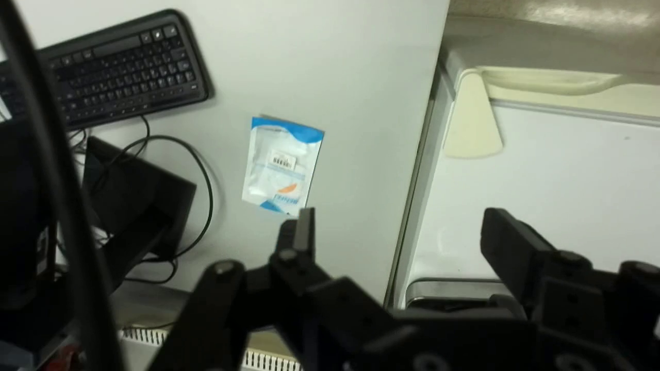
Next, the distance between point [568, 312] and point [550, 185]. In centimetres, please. I'd say 51.5 centimetres.
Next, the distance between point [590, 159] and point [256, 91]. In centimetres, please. I'd say 52.7 centimetres.
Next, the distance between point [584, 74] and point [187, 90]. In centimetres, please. I'd say 61.3 centimetres.
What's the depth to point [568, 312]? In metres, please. Point [568, 312] sits about 0.090 metres away.
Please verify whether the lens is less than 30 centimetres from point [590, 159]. no
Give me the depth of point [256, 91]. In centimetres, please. The camera is 67.3 centimetres from point [256, 91].
